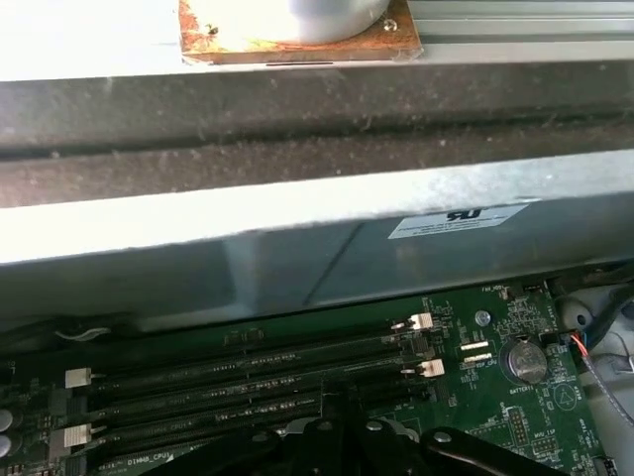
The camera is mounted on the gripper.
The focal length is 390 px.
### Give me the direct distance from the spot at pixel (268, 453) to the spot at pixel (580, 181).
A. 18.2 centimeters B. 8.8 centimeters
B. 8.8 centimeters

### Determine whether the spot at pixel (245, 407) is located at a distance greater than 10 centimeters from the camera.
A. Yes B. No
A. Yes

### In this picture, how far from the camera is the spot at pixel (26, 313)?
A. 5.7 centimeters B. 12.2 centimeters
B. 12.2 centimeters

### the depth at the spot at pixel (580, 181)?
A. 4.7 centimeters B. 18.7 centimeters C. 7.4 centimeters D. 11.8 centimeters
A. 4.7 centimeters

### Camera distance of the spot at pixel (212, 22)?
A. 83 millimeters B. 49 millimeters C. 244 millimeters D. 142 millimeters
C. 244 millimeters

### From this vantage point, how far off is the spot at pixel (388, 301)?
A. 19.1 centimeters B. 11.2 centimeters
A. 19.1 centimeters

